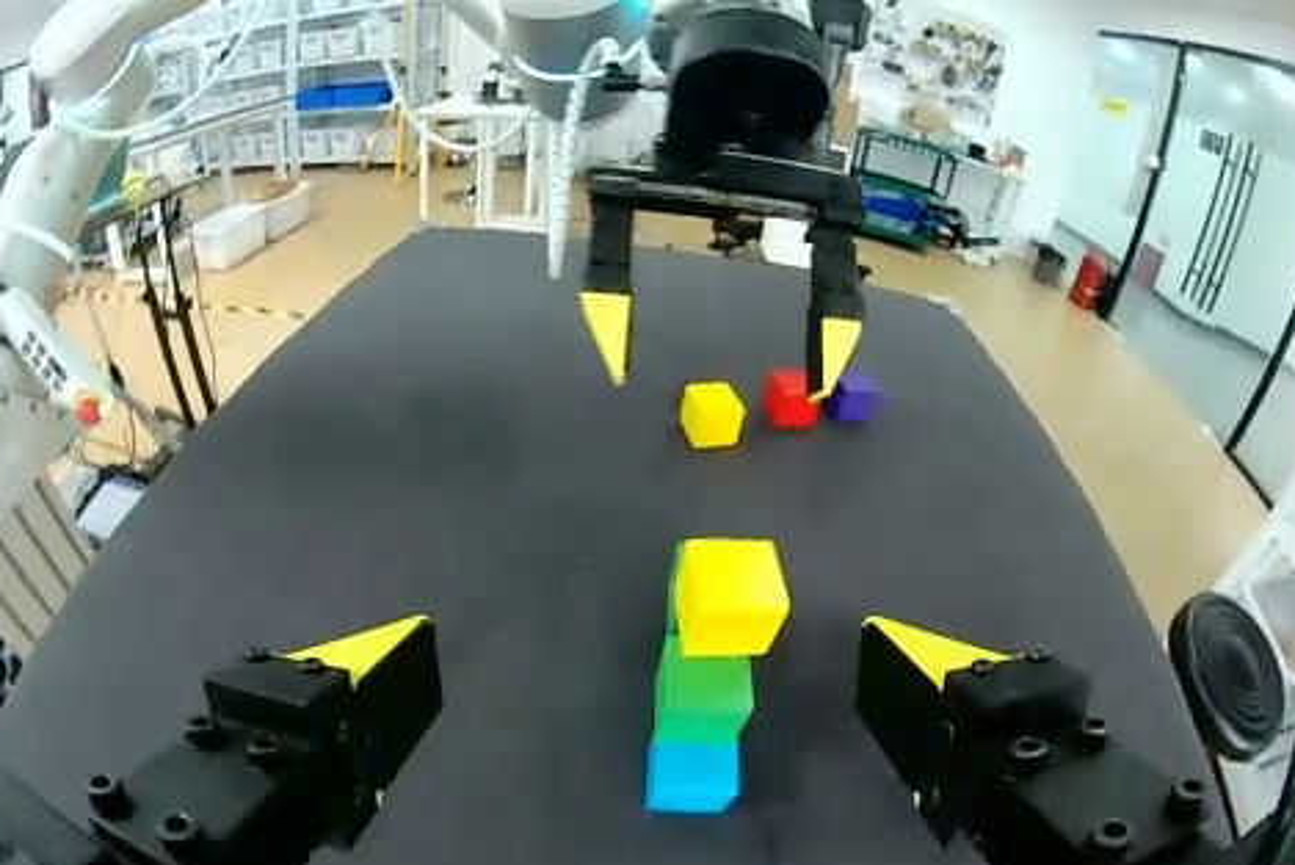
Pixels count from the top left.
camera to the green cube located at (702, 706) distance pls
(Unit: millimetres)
Seen from the camera, the green cube located at (702, 706) lies at a depth of 174 millimetres.
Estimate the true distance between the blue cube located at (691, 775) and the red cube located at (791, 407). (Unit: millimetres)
The blue cube located at (691, 775) and the red cube located at (791, 407) are 276 millimetres apart.
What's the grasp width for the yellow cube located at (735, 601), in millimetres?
Side to side, the width of the yellow cube located at (735, 601) is about 35 millimetres.
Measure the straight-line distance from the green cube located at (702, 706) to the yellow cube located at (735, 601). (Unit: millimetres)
The distance of the green cube located at (702, 706) from the yellow cube located at (735, 601) is about 38 millimetres.
